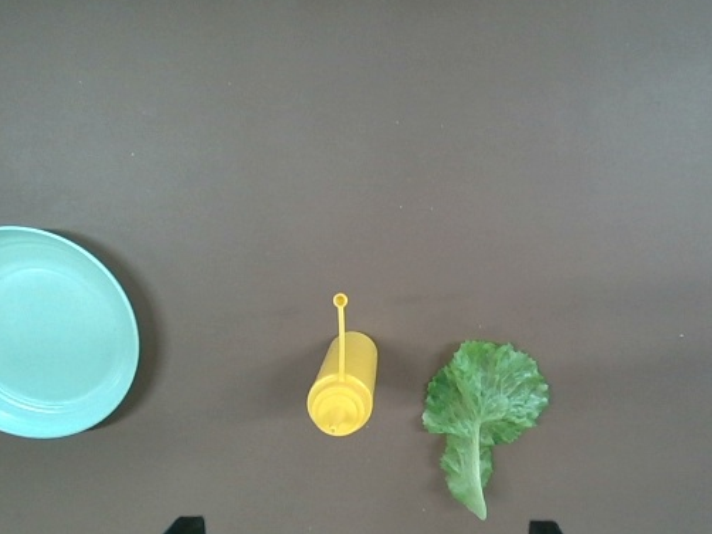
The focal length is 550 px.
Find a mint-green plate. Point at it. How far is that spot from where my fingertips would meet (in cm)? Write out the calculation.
Where the fingertips would meet: at (373, 533), depth ≈ 16.4 cm
Mint-green plate: at (44, 327), depth ≈ 51.6 cm
Forward = object depth − fingertip depth = 51.6 − 16.4 = 35.2 cm
Right of the fingertips ≈ -33.5 cm
Down from the fingertips ≈ -6.6 cm
Total distance = √(forward² + right² + down²) = √(35.2² + (-33.5)² + (-6.6)²) = 49.0 cm
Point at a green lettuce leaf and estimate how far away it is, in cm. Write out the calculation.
Location: (488, 395)
Opposite edges: (445, 471), (513, 348)
Size in pixels = √((513 − 445)² + (471 − 348)²) = 141 px
Physical size ≈ 13.8 cm
Depth = focal length × physical size ÷ size in pixels = 550 × 13.8 ÷ 141 = 53.8 cm
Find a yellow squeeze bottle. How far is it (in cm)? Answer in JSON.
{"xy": [341, 395], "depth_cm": 38.7}
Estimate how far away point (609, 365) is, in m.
0.545
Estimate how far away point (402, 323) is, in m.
0.529
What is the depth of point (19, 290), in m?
0.506
